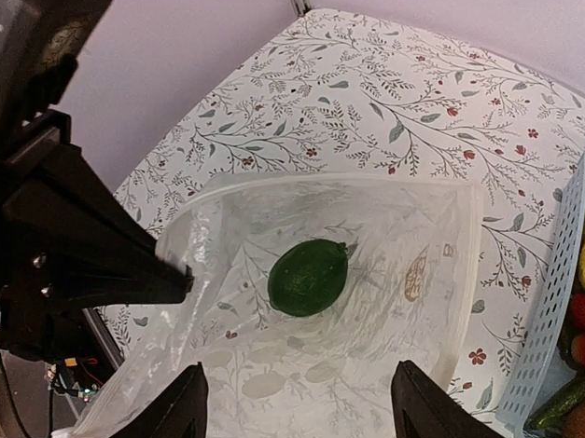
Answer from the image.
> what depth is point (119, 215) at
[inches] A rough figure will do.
4 inches
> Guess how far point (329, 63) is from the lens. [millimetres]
485 millimetres
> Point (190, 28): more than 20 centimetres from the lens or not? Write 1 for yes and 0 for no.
1
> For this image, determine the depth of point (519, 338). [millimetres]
241 millimetres
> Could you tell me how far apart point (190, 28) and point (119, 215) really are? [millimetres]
526 millimetres
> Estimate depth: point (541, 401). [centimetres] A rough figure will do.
20 centimetres
